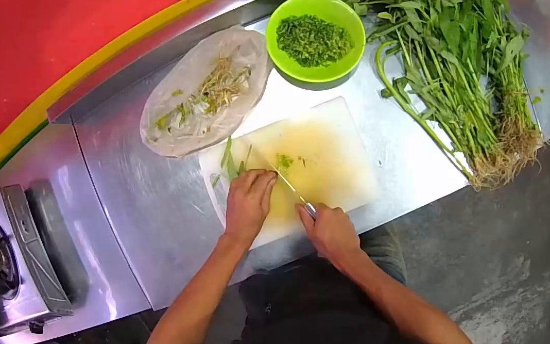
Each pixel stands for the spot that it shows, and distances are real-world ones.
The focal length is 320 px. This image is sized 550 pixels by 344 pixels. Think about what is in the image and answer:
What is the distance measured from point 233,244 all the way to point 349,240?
187 millimetres

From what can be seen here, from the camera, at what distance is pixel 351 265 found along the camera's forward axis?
0.463m

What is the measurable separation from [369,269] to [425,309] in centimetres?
10.8

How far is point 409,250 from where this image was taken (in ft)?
4.482

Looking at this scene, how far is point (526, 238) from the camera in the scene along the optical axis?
1342 mm

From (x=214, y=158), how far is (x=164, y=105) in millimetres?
140

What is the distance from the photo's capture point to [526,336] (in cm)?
139.1

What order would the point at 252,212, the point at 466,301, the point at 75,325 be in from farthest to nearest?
the point at 466,301, the point at 75,325, the point at 252,212

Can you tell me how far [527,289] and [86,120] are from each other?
2.253m

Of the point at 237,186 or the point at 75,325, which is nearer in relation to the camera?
the point at 237,186

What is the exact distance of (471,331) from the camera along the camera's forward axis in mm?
1428

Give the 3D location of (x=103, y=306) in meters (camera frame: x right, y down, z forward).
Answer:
(-0.416, 0.307, 0.620)

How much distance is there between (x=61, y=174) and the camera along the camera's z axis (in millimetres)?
636

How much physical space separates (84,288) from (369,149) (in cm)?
72.8

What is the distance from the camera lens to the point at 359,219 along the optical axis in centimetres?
59.6

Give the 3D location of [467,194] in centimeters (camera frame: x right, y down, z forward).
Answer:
(94.6, 9.4, 135.0)

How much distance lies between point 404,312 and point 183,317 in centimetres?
30.7

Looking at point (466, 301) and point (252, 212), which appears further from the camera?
point (466, 301)

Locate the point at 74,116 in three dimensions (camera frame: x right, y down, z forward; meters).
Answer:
(-0.463, -0.137, 0.616)

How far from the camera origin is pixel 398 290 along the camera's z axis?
402 millimetres

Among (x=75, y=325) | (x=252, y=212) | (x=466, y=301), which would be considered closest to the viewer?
(x=252, y=212)

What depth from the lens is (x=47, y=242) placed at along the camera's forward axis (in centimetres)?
63.0
